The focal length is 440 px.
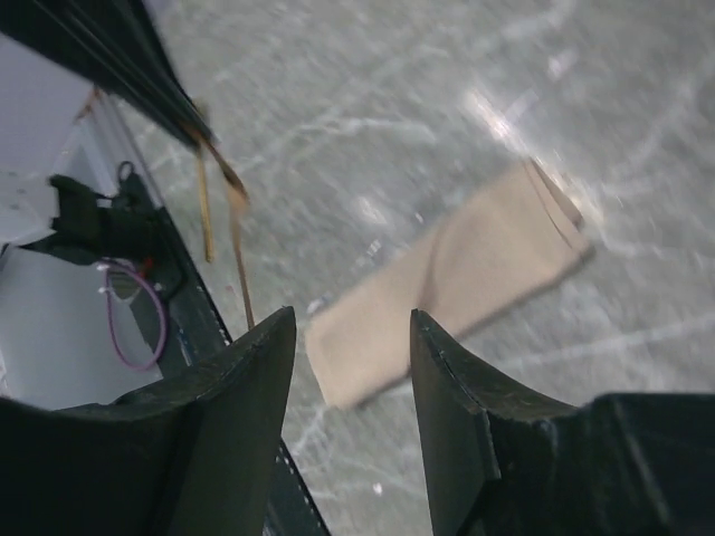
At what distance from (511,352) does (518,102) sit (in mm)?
200

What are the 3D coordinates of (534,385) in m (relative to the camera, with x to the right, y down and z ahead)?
(0.127, 0.091, 0.330)

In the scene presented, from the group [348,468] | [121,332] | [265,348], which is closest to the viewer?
[265,348]

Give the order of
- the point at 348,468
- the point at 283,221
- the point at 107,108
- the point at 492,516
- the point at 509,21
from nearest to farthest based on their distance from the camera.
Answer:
the point at 492,516 → the point at 509,21 → the point at 348,468 → the point at 283,221 → the point at 107,108

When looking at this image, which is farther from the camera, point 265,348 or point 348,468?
point 348,468

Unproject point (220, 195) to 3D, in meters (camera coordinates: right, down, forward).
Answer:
(-0.175, -0.084, 0.529)

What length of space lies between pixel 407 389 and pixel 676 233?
234 mm

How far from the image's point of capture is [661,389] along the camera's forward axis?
28.9 centimetres

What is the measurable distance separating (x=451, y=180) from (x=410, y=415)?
20.6 cm

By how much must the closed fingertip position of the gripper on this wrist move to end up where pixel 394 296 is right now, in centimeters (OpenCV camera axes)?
(2.9, 0.7, 21.3)

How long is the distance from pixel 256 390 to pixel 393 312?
0.267 meters

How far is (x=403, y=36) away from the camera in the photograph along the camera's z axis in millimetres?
413

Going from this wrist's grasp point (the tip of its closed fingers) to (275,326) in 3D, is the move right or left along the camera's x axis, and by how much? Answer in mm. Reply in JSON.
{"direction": "left", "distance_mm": 20}

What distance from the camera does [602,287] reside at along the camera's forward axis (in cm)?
31.1

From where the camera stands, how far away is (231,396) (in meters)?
0.082

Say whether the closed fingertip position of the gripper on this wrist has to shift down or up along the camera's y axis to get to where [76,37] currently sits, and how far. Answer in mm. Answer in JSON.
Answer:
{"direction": "up", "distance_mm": 96}

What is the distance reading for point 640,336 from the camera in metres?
0.297

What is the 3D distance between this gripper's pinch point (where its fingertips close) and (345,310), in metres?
0.242

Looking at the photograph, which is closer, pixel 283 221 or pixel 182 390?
pixel 182 390

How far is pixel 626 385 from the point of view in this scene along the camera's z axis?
29.9 cm

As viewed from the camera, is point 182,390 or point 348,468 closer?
point 182,390

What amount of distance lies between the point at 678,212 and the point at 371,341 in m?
0.240

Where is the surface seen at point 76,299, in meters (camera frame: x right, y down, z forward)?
(-0.450, 0.053, 0.676)

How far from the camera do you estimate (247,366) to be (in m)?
0.094

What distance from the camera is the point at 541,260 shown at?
31.0 centimetres

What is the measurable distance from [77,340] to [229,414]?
726 mm

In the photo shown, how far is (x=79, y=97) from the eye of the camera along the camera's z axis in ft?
2.301
